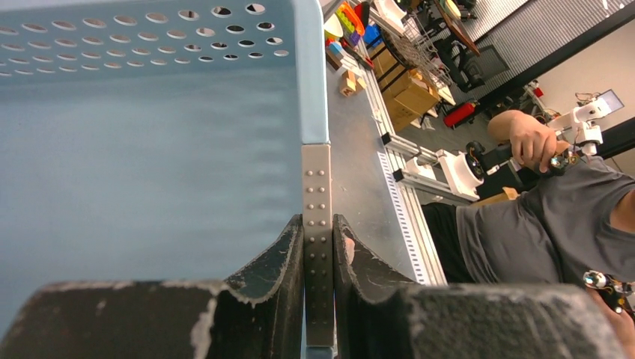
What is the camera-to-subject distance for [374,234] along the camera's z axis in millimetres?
650

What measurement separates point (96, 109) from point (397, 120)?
2.587m

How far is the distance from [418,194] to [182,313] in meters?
0.914

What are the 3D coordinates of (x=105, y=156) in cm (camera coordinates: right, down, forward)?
(-17.3, -1.9, 25.7)

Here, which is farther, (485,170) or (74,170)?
(485,170)

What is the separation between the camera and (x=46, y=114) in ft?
0.866

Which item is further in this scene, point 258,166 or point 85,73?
point 85,73

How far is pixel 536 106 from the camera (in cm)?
415.5

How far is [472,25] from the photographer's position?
3843 millimetres

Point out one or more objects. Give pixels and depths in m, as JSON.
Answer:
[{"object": "studded metal handle strip", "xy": [316, 188], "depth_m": 0.123}, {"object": "blue wall", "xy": [150, 149], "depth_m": 0.248}]

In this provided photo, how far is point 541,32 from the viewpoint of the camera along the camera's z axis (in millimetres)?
3448

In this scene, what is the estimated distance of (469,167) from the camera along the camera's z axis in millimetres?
967

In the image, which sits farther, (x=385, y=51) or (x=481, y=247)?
(x=385, y=51)

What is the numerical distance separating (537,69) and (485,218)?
10.729ft

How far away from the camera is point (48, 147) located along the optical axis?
26.1 cm

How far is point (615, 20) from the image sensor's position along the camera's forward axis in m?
3.080

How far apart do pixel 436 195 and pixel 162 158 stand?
830 millimetres

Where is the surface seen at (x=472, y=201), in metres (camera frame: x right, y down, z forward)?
(0.507, 0.071, 1.088)
